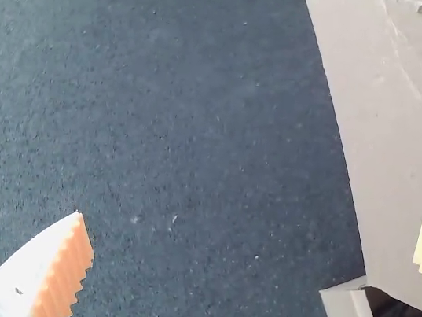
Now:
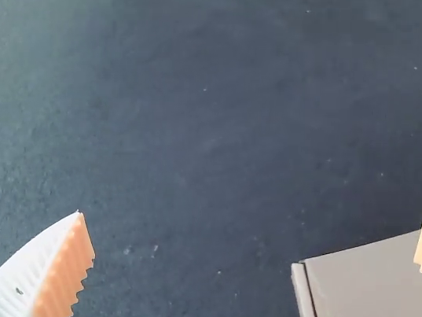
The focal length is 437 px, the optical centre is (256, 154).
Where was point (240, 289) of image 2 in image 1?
[282, 279]
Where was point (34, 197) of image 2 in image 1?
[16, 140]
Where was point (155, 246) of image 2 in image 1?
[174, 216]
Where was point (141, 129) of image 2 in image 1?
[163, 63]
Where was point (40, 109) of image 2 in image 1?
[34, 30]
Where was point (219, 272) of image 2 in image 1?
[257, 257]
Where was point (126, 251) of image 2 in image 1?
[134, 219]
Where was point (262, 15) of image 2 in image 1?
out of view
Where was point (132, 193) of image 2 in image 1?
[146, 144]
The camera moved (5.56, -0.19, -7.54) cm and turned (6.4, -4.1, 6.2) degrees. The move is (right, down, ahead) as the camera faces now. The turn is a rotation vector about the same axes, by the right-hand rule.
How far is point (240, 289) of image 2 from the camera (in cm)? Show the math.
In image 1: (282, 279)
Lens distortion: too large to triangulate
Depth by eye ~ 31.9 cm
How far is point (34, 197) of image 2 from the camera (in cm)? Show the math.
In image 1: (16, 140)
Lens distortion: too large to triangulate
Depth by eye ~ 36.5 cm
